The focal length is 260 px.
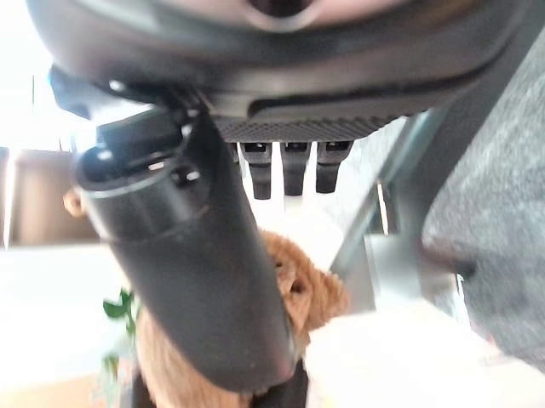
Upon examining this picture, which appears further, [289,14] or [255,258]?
[255,258]

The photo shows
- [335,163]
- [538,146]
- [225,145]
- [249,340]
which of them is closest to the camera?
[225,145]

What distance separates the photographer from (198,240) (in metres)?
0.062

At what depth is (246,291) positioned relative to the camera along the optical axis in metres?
0.082

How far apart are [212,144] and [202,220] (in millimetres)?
18

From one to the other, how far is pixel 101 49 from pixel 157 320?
7.3cm

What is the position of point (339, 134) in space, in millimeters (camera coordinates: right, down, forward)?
(22, -25, 83)

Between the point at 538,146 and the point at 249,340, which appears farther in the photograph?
the point at 538,146

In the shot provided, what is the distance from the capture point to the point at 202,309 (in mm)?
78

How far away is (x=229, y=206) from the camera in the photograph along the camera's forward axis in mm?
68

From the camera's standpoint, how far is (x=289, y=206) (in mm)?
147

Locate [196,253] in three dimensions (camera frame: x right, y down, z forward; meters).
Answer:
(-0.019, 0.010, 0.064)

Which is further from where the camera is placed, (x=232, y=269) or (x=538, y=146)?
(x=538, y=146)

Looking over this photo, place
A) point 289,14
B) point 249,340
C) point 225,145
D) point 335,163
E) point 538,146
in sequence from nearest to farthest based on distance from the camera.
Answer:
point 289,14 → point 225,145 → point 249,340 → point 335,163 → point 538,146

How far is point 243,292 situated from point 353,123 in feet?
0.199

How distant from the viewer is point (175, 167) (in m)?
0.054

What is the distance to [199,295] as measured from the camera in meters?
0.074

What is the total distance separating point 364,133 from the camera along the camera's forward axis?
0.081m

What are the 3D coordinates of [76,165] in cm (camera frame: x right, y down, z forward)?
(-4.2, -1.0, 5.6)

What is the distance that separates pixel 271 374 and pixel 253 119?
99mm

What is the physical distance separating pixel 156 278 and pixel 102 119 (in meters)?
0.040

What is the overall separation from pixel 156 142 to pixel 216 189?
0.055 feet

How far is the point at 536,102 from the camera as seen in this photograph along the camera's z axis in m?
0.213
